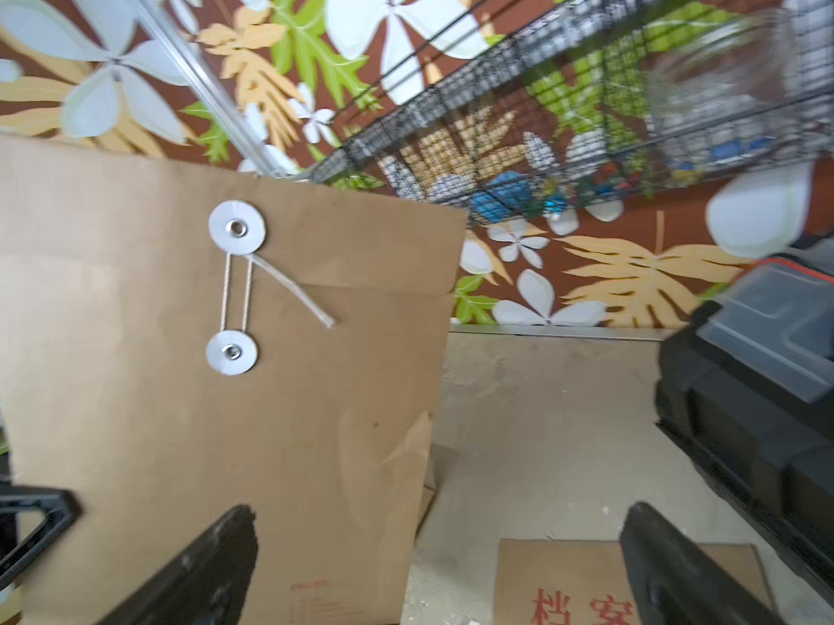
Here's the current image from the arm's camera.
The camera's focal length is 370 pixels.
Along the tool's pointing axis, how far past the tip is the paper seen at (170,441)?
Answer:
9.0 centimeters
Along the tool's pointing axis, how far past the tip is the black toolbox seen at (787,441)?
Answer:
10.2 centimeters
Is the paper seen at (170,441) left or right of the gripper, and by how much?
Answer:
left 14.7 centimeters
L/R offset to the black toolbox from the tips?
Answer:
right 20.3 centimeters
